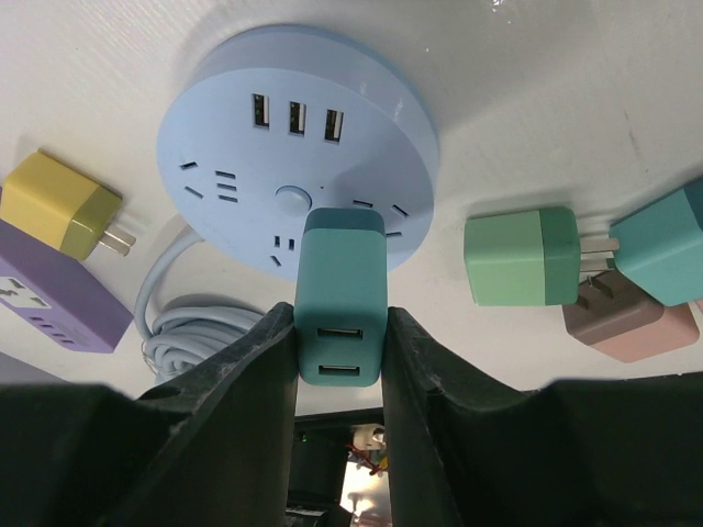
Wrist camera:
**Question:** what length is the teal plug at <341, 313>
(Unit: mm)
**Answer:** 55mm

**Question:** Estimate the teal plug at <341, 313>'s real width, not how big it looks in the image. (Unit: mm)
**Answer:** 26mm

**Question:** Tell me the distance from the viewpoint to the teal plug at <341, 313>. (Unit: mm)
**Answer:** 118mm

